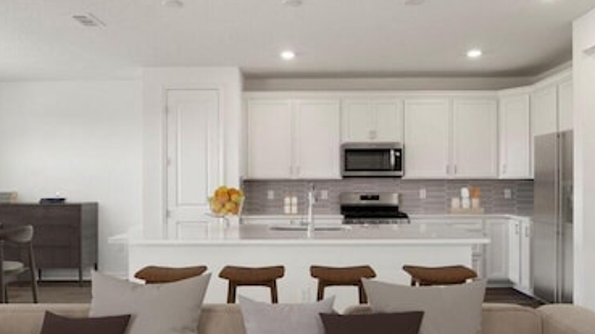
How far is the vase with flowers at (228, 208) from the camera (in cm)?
444.5
